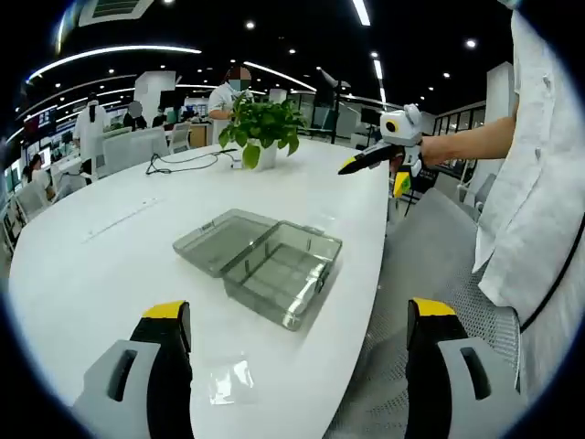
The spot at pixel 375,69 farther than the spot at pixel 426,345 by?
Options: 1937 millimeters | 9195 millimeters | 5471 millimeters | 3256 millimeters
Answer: 3256 millimeters
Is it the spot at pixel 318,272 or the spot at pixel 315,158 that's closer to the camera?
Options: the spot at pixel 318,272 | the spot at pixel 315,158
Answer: the spot at pixel 318,272
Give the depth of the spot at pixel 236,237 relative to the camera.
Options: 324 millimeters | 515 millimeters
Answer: 324 millimeters
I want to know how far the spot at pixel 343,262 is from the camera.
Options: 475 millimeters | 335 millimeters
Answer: 335 millimeters
